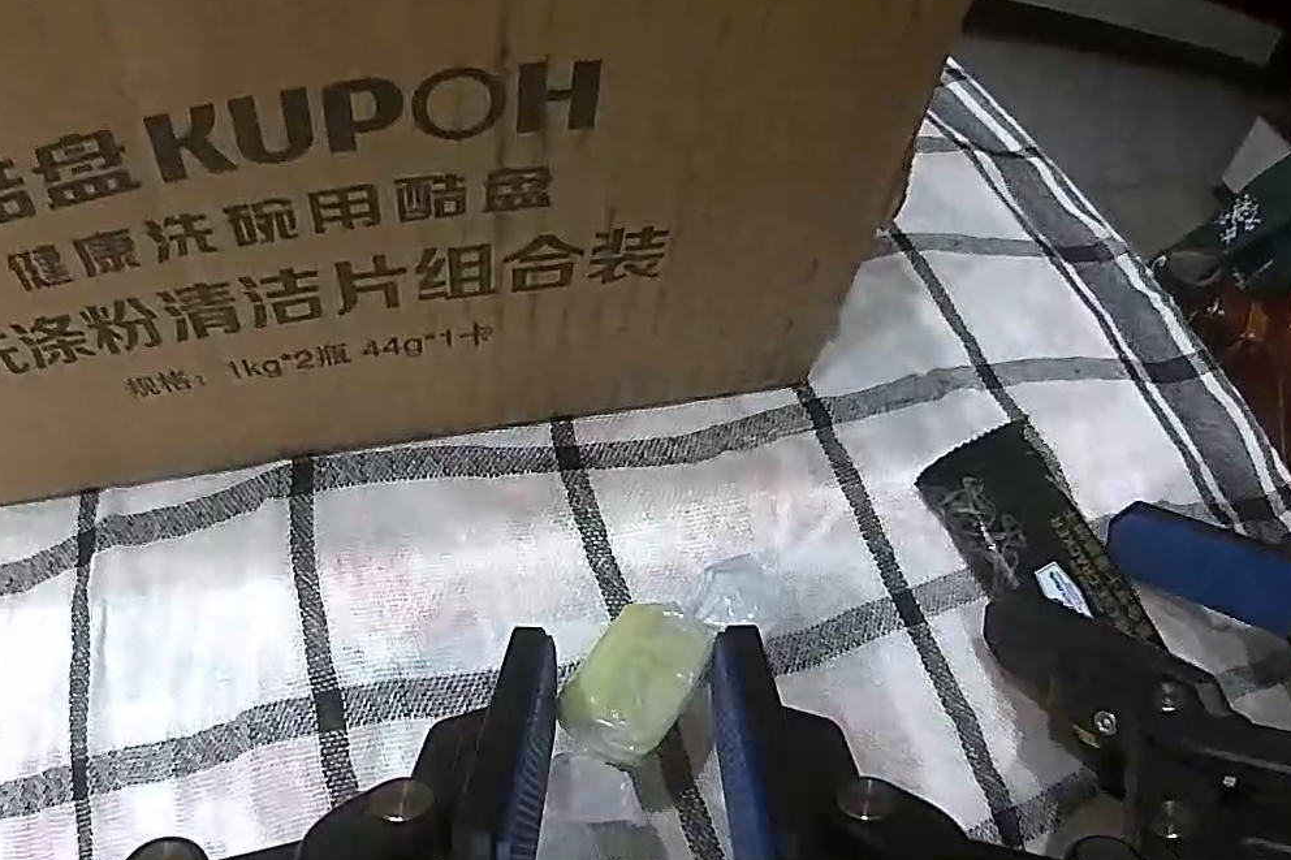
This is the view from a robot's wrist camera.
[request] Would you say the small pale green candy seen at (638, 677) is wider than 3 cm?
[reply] No
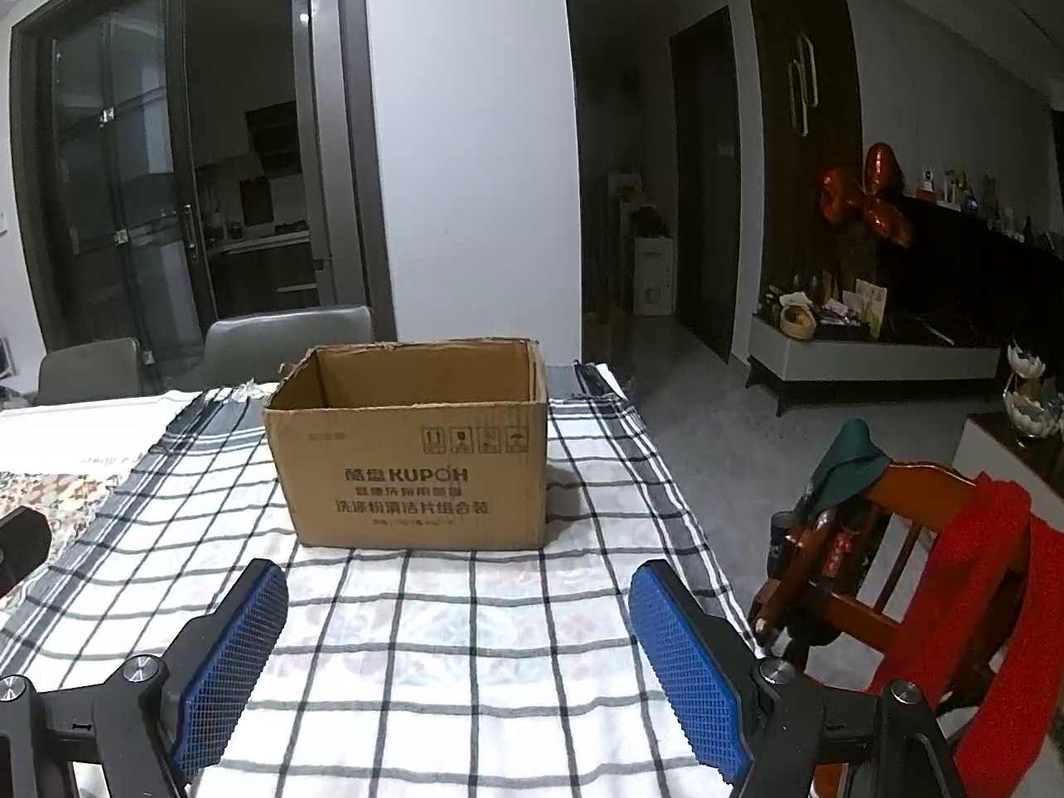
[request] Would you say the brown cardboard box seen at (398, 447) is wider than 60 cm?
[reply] No
